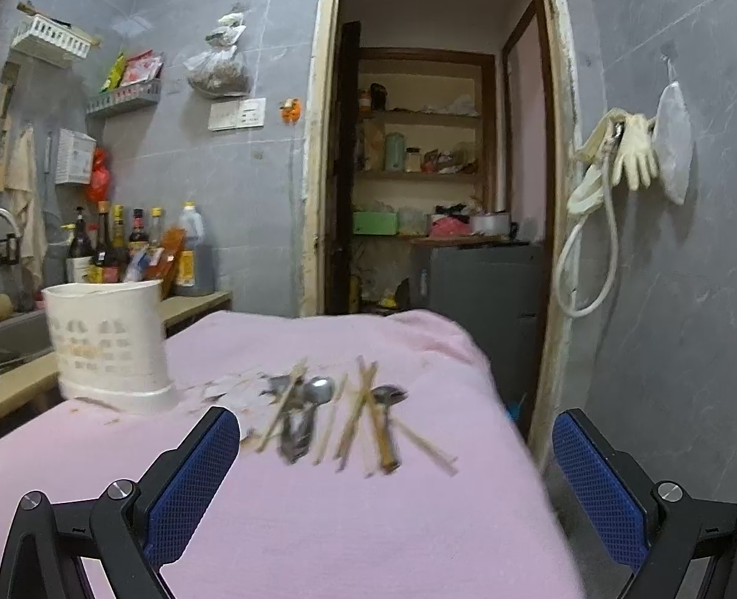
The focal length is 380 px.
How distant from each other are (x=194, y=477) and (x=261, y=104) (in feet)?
3.46

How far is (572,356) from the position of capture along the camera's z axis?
0.98m

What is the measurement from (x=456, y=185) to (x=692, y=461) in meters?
2.02

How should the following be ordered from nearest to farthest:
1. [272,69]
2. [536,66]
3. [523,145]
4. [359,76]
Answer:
[272,69]
[536,66]
[523,145]
[359,76]

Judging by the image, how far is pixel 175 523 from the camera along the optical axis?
2.67 inches

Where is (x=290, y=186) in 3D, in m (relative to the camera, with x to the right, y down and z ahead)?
(-0.211, -0.304, 0.963)

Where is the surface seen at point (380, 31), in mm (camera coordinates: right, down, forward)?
(47, -1699, 1934)

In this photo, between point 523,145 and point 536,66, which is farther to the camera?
point 523,145

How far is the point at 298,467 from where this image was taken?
268 millimetres

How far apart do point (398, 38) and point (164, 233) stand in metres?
1.90

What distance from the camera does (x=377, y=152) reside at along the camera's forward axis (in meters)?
2.18

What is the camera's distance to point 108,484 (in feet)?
0.69

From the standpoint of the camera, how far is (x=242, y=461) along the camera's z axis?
0.886 ft

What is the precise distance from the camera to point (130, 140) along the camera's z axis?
0.96 metres

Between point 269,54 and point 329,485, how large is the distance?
109.6 centimetres

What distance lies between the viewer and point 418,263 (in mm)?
1564

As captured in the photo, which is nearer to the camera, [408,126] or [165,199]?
[165,199]
